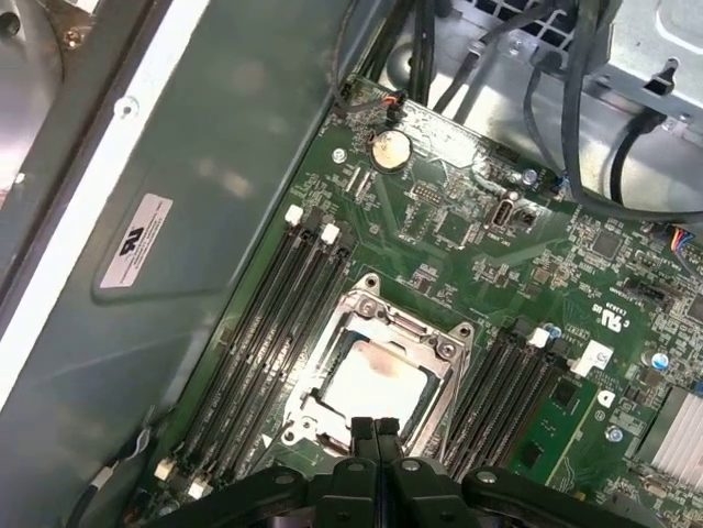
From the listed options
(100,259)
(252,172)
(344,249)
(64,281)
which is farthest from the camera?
(344,249)

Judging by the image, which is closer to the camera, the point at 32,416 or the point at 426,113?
the point at 32,416

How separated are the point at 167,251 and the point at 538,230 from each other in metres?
0.181

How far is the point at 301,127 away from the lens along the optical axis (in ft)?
0.706

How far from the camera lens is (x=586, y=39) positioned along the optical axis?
6.23 inches

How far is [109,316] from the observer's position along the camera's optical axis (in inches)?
5.25

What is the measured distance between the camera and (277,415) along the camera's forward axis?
0.234 metres

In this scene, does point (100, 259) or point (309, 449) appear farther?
point (309, 449)

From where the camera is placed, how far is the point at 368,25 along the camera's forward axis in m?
0.231

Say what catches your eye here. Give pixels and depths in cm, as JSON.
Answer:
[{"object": "cpu", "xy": [372, 385], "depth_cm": 22.4}]

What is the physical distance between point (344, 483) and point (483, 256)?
0.156m

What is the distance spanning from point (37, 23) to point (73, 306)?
234 mm

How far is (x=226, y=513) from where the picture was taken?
9.3 centimetres

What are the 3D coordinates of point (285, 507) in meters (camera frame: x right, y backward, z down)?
(-0.015, -0.103, 0.057)

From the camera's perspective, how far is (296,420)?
231 millimetres

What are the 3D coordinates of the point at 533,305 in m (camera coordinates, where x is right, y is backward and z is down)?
(0.096, -0.227, 0.019)

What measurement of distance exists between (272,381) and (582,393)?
0.497ft

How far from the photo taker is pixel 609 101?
9.39 inches
